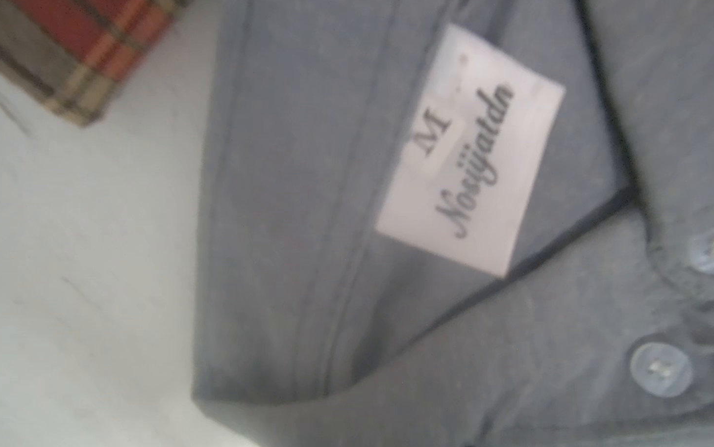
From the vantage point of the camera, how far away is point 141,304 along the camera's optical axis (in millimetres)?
87

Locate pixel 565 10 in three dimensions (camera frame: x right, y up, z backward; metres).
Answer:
(0.045, 0.042, -0.076)

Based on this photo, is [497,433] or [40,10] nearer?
[40,10]

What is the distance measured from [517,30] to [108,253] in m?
0.110

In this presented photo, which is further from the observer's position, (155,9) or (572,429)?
(572,429)

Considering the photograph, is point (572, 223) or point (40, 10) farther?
point (572, 223)

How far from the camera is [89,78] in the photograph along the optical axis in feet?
0.220

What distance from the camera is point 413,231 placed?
8.4 cm

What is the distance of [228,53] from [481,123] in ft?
0.190

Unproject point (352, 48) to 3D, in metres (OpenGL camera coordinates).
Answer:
(-0.001, 0.034, -0.074)

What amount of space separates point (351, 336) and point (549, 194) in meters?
0.060

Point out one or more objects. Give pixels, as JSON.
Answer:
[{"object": "grey shirt", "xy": [437, 384]}]

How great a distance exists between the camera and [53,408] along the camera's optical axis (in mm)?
92

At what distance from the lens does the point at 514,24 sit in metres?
0.075

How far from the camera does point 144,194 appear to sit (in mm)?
82

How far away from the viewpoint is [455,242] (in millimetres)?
85

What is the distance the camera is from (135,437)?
0.095m

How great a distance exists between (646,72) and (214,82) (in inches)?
3.74
